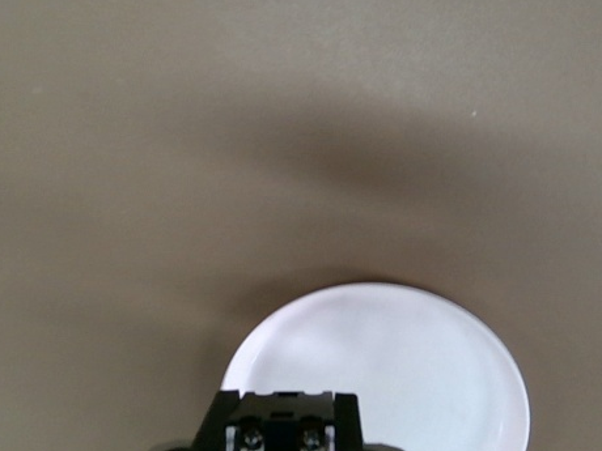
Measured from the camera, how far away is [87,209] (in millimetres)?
304

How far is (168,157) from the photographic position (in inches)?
11.36

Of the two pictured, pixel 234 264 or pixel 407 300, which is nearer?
pixel 407 300

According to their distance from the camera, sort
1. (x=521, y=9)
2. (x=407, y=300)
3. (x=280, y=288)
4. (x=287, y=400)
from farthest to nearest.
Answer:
(x=280, y=288), (x=407, y=300), (x=521, y=9), (x=287, y=400)

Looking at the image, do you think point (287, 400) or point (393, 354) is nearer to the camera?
point (287, 400)

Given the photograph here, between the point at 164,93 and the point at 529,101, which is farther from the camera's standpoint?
the point at 164,93

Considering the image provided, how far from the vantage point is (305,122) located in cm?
27.3

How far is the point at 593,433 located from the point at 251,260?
232mm

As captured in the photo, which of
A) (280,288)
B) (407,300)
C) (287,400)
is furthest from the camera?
(280,288)

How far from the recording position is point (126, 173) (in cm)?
29.4

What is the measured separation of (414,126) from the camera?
265 millimetres

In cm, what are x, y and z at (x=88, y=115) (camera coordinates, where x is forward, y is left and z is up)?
(28.9, 11.9, 6.1)

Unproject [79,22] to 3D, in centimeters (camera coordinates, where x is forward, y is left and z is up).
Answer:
(27.6, 11.8, 10.8)

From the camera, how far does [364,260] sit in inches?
11.32

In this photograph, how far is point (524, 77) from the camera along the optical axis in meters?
0.25

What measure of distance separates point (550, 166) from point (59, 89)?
0.885 feet

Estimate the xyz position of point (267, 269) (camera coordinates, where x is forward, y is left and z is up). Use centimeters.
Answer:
(29.7, 1.9, -2.6)

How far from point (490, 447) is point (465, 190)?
15.9cm

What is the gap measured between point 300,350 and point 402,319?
0.06 m

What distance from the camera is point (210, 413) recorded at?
0.468ft

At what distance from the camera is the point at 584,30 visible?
243mm

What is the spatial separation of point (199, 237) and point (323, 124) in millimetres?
97

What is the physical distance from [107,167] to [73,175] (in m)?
0.02
